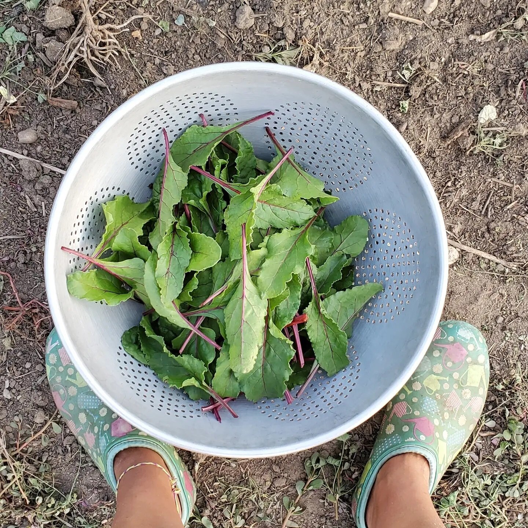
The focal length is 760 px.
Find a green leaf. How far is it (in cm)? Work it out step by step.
Location: (245, 321)
Edge pixels: (243, 373), (244, 244)
Size in the image = √((244 - 243)² + (373 - 244)²) = 129 px
True size ≈ 13.0 cm
Distance = focal length × true size / size in the image = 760 × 13.0 / 129 = 76.6 cm
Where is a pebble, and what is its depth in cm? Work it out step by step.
Location: (58, 18)
Edge pixels: (44, 18), (74, 18)
Size in the image = 74 - 44 = 30 px
True size ≈ 3.8 cm
Distance = focal length × true size / size in the image = 760 × 3.8 / 30 = 96.3 cm
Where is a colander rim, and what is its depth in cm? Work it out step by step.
Location: (53, 248)
Edge pixels: (72, 163), (417, 363)
Size in the image = √((417 - 72)² + (363 - 163)²) = 399 px
True size ≈ 38.1 cm
Distance = focal length × true size / size in the image = 760 × 38.1 / 399 = 72.6 cm
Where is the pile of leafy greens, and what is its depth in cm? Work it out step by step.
Location: (231, 270)
Edge pixels: (117, 196), (337, 370)
Size in the image = √((337 - 117)² + (370 - 196)²) = 280 px
True size ≈ 29.4 cm
Distance = focal length × true size / size in the image = 760 × 29.4 / 280 = 79.8 cm
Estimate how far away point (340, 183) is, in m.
0.85
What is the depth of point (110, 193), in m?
0.80
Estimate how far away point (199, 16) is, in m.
0.93
